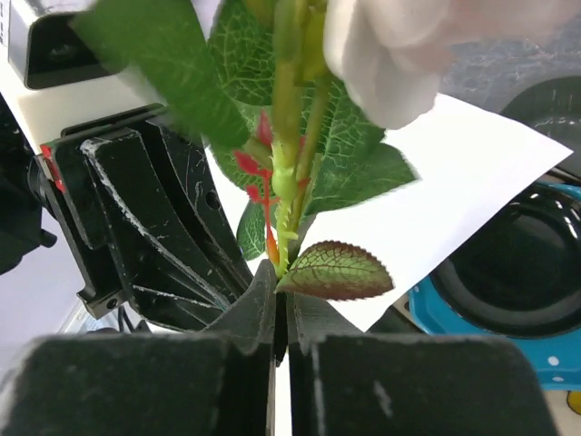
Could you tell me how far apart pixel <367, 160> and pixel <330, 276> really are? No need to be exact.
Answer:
Approx. 4 cm.
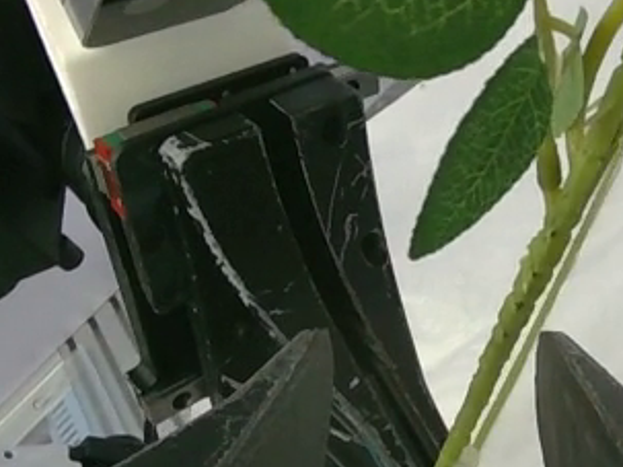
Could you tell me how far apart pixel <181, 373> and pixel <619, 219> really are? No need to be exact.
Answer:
Approx. 42 cm.
